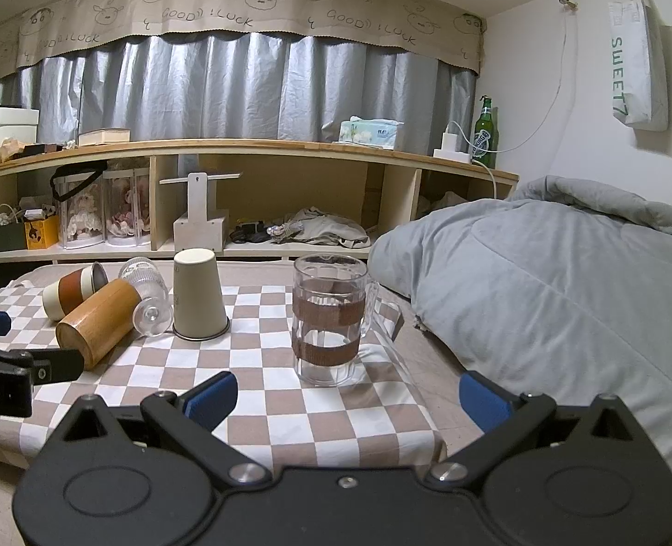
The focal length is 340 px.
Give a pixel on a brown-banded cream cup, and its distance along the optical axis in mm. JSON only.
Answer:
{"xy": [73, 289], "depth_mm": 396}

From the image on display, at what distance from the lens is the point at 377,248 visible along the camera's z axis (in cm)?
84.6

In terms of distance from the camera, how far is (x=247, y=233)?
3.117 ft

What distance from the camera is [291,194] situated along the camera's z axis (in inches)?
43.45

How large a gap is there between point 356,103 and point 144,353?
1.058 metres

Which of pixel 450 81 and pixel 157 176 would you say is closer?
pixel 157 176

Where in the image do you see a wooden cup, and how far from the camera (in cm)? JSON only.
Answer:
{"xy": [99, 321], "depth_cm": 33.9}

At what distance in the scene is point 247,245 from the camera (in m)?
0.915

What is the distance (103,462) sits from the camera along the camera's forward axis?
0.158 feet

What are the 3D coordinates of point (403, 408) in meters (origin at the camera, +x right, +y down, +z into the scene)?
(0.072, 0.144, 0.343)

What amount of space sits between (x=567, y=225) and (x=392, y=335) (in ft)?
1.322

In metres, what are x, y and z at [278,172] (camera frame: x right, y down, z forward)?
(-0.187, -0.324, 1.069)

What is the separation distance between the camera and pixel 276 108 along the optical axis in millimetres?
1051

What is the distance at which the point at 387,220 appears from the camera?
3.629 feet

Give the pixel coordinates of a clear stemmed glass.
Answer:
(147, 294)

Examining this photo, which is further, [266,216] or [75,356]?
[266,216]

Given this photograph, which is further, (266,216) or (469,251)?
(266,216)

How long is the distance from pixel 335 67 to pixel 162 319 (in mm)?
1016

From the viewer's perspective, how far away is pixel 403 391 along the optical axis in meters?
0.370

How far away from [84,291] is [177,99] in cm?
85.8
